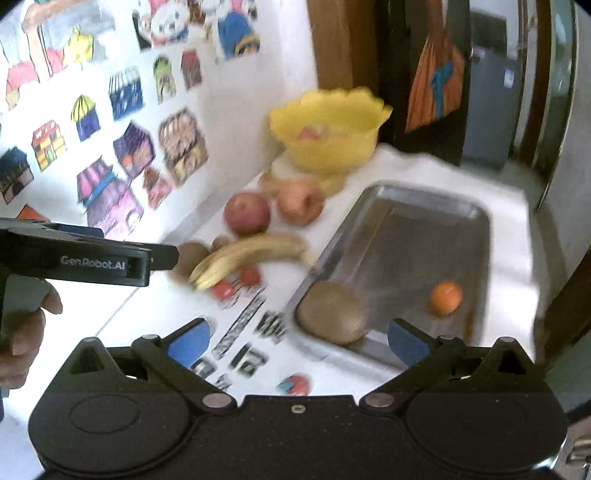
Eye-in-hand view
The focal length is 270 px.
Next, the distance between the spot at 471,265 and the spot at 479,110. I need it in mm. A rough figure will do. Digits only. 1660
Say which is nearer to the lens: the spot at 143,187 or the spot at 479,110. spot at 143,187
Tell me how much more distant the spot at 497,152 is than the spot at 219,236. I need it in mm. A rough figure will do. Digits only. 1083
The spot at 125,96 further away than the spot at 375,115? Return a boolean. False
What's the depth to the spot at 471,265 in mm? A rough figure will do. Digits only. 303
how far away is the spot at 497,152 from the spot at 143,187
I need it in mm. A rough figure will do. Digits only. 2051
